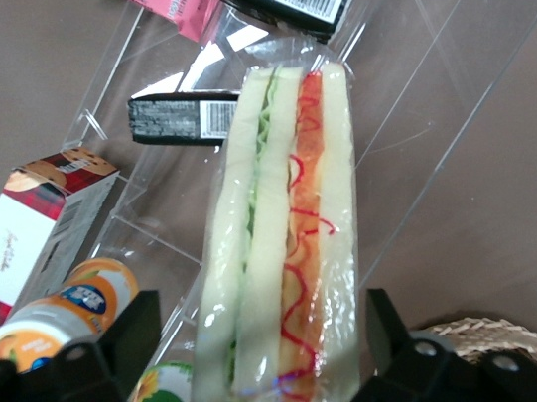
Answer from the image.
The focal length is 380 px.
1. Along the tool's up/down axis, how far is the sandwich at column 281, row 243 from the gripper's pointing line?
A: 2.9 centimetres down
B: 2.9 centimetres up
B: 2.9 centimetres up
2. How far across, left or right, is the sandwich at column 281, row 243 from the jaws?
0.7 centimetres right.
